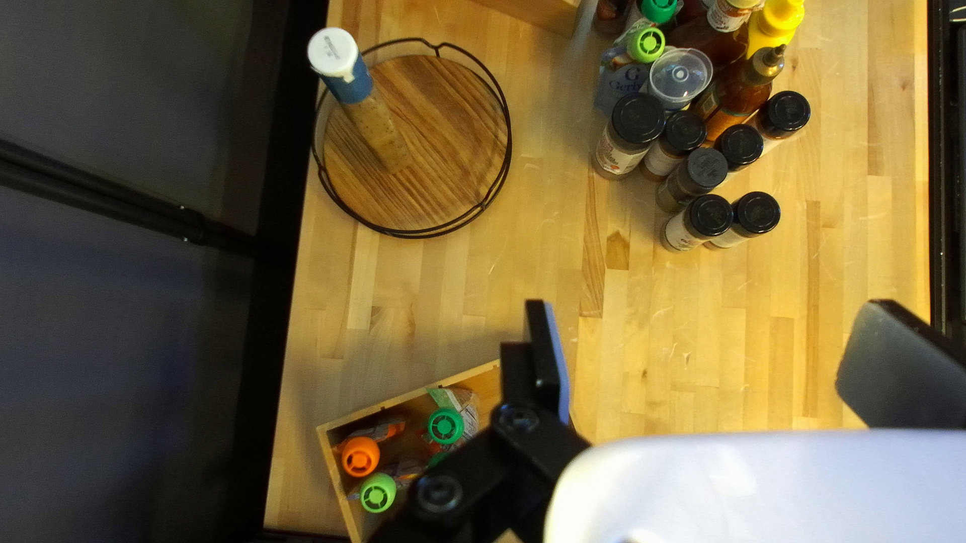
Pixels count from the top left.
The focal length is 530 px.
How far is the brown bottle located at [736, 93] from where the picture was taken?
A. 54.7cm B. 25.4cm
A
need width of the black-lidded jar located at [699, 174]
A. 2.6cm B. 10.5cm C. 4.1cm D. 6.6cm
C
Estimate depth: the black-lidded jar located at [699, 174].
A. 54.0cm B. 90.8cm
A
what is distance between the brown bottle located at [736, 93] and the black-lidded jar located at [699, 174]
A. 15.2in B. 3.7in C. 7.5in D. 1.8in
B
